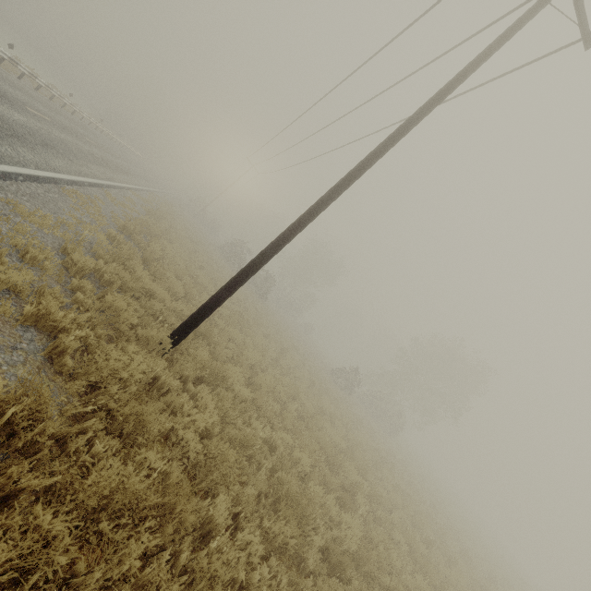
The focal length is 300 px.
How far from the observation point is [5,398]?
109 inches

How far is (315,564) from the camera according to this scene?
196 inches

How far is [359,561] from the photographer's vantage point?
6.01 m

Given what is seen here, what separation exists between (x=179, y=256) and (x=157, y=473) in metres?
13.1

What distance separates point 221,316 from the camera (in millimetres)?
12023

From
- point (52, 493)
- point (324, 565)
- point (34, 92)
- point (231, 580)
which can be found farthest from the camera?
point (34, 92)

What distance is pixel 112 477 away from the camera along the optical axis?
2.82 m

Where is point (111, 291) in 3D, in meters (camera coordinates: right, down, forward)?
(-3.68, -0.08, 5.91)

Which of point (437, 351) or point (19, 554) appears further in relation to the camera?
point (437, 351)

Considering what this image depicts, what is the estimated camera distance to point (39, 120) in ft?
40.7

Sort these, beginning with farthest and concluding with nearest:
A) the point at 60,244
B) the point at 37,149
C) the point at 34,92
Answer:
the point at 34,92, the point at 37,149, the point at 60,244

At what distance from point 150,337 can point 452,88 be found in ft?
26.5

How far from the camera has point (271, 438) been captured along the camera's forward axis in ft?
24.3

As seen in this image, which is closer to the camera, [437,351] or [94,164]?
[94,164]

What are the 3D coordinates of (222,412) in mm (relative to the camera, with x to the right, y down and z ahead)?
(-1529, 2434, 6156)

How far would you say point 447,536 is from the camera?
1457cm

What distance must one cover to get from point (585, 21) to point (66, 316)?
39.4 ft

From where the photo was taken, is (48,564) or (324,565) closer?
(48,564)

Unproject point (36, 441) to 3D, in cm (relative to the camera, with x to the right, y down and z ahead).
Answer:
(-252, 142, 288)

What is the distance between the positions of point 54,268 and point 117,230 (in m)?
5.93

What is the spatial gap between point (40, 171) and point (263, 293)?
77.7 feet
